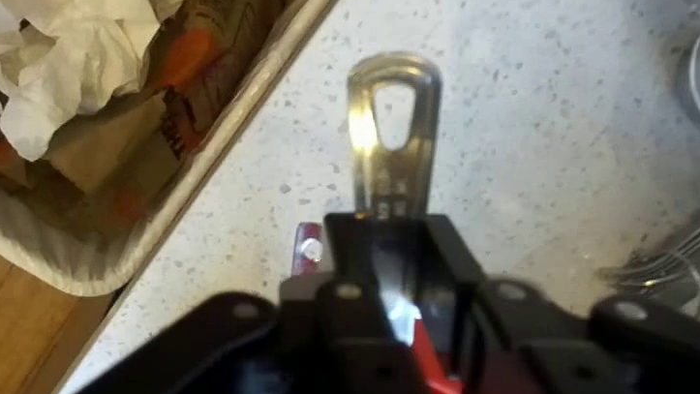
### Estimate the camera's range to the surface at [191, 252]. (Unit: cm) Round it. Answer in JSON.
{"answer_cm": 32}

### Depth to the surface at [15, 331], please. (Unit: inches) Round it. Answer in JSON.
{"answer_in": 52}

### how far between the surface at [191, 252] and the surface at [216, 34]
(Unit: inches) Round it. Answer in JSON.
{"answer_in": 10}

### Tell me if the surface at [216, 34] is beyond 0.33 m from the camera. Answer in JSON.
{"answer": true}

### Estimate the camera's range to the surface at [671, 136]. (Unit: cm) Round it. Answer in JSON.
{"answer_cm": 33}

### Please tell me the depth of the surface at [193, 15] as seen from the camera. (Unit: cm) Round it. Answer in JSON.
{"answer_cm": 53}

